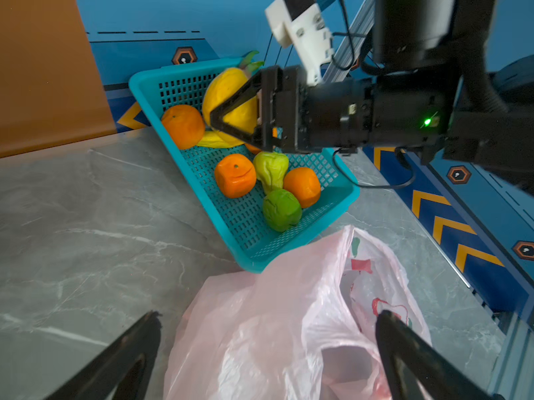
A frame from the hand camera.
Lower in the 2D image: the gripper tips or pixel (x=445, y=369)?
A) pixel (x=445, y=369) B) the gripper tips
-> A)
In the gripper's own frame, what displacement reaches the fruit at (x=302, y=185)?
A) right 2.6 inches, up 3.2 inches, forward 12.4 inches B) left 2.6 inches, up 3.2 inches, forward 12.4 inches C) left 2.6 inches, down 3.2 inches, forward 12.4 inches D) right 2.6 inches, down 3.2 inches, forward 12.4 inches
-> D)
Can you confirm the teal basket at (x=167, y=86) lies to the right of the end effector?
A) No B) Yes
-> A)
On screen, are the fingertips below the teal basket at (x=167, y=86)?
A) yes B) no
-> A)
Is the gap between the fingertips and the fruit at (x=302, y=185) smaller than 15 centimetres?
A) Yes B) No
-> B)
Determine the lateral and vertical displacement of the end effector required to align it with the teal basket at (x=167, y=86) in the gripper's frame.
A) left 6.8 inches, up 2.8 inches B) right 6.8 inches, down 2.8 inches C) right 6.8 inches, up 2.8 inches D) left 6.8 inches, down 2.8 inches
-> A)
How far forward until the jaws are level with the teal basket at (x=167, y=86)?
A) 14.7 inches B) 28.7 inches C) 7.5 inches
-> A)
